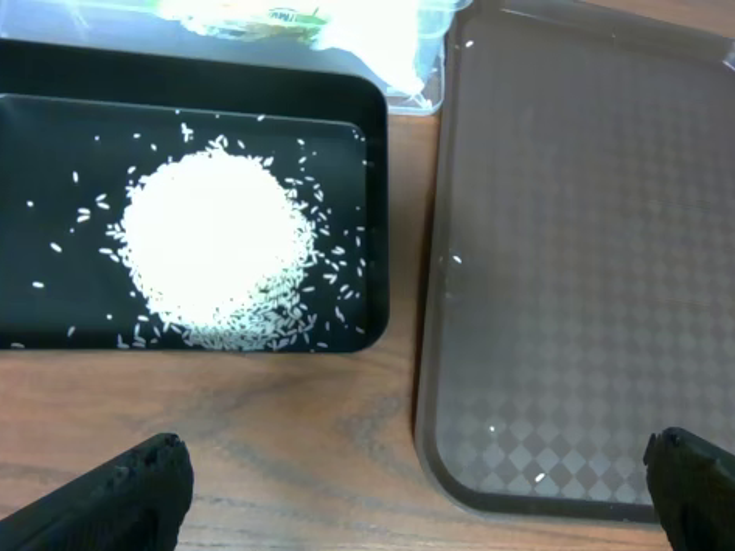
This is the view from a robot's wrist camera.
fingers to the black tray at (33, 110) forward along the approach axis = 0.270 m
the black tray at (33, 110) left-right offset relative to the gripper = left by 0.250 m
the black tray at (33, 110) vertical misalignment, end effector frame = up by 0.028 m
